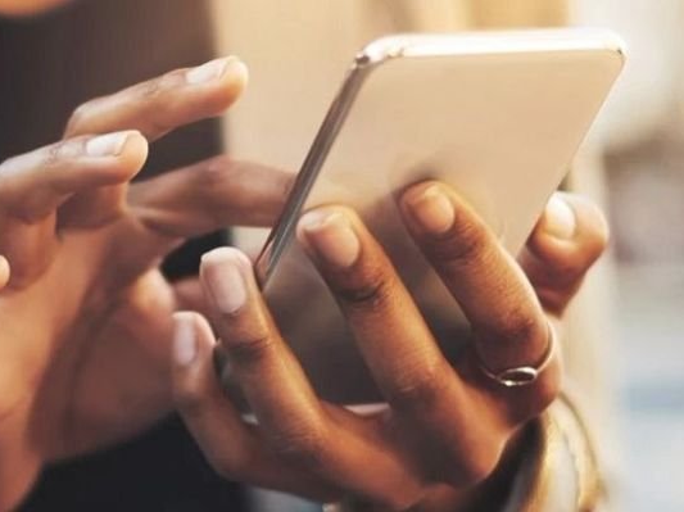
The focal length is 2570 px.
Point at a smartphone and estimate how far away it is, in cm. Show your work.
Location: (433, 137)
Edge pixels: (281, 332), (561, 30)
Apparent span = sqrt((561 - 281)^2 + (332 - 30)^2) = 412 px
Real span: about 11.5 cm
Depth = focal length * real span / apparent span = 2570 * 11.5 / 412 = 71.7 cm
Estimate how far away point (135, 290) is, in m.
0.832
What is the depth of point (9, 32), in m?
0.943
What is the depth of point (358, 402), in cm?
77.7
